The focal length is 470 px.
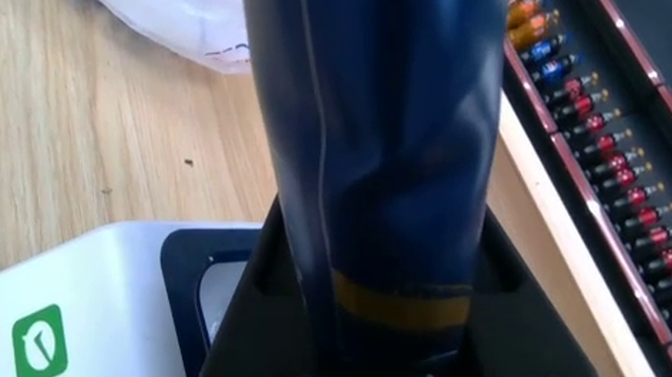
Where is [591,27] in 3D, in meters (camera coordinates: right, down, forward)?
(1.095, -0.692, 1.960)

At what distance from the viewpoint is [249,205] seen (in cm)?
30.4

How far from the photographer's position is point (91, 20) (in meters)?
0.25

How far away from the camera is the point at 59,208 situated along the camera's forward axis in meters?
0.18

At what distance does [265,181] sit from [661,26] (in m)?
2.21

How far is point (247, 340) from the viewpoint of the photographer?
0.07 m

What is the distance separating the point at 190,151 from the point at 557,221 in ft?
0.96

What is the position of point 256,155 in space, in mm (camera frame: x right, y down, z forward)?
(-59, -24, 344)

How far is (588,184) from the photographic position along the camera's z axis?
6.033 feet

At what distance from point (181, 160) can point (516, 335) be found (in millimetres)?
227

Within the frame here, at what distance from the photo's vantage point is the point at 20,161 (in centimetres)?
17.7

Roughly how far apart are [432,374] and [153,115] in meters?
0.23

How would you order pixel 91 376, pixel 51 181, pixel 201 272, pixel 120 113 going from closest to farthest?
pixel 91 376
pixel 201 272
pixel 51 181
pixel 120 113

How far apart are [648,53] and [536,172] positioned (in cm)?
193.8

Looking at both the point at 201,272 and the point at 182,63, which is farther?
the point at 182,63

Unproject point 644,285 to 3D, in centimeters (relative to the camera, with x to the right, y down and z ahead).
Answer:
(113.0, 35.5, 170.9)

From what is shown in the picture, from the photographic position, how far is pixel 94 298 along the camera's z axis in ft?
0.40

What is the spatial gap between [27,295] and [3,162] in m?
0.07

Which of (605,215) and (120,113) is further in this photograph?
(605,215)

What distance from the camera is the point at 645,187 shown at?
1767 millimetres

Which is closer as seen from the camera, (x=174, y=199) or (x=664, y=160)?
(x=174, y=199)

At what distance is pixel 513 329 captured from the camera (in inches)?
2.86

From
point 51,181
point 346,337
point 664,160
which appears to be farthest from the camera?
point 664,160
